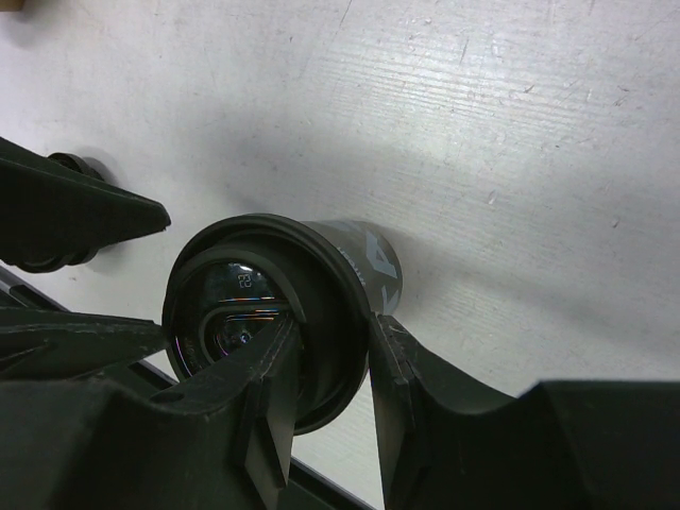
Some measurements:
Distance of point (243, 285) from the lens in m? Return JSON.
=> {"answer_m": 0.148}
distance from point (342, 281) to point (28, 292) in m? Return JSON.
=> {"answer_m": 0.422}
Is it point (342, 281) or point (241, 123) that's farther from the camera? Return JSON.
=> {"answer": "point (241, 123)"}
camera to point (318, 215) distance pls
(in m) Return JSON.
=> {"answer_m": 0.253}
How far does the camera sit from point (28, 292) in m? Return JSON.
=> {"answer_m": 0.422}
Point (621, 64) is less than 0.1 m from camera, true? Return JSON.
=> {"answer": false}
